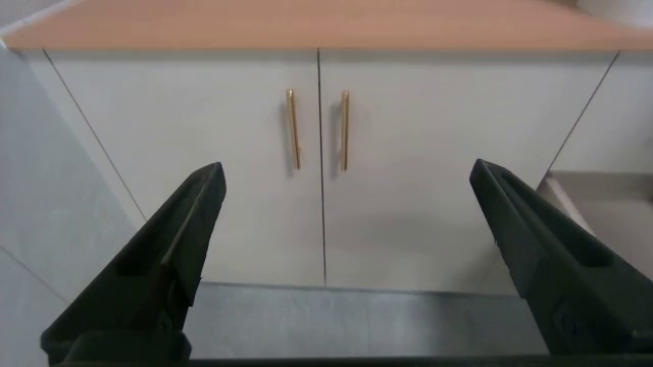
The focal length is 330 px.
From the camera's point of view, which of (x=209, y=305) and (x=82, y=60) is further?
(x=209, y=305)

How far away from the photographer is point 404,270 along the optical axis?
901mm

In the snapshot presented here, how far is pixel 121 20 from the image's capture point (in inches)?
20.82

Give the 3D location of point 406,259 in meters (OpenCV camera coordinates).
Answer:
(0.206, 0.179, 0.859)

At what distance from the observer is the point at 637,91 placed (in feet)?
1.651

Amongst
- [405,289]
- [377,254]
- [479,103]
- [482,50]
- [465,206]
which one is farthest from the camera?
[405,289]

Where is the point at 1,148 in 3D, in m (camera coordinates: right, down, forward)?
(-0.483, -0.063, 0.489)

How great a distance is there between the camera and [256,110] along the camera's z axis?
55.7cm

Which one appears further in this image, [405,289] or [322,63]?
[405,289]

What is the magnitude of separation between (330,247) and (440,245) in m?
0.268

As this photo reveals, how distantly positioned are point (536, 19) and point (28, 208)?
2.867 feet

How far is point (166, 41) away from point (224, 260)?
58.8cm

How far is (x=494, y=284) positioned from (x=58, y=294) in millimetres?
1010

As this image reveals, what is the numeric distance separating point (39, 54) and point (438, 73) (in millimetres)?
610

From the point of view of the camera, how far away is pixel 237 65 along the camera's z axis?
0.502 m

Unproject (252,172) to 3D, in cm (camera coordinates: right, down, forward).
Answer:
(-14.6, -3.4, 66.1)

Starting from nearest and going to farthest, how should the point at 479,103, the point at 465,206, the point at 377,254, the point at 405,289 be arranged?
1. the point at 479,103
2. the point at 465,206
3. the point at 377,254
4. the point at 405,289

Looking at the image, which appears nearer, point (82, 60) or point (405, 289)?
point (82, 60)

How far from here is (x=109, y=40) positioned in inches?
18.54

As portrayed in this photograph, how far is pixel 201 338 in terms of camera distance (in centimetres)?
100.4

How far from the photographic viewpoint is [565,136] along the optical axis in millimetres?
565

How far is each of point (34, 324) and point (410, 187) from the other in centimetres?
71.5

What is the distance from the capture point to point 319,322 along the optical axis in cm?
103.3
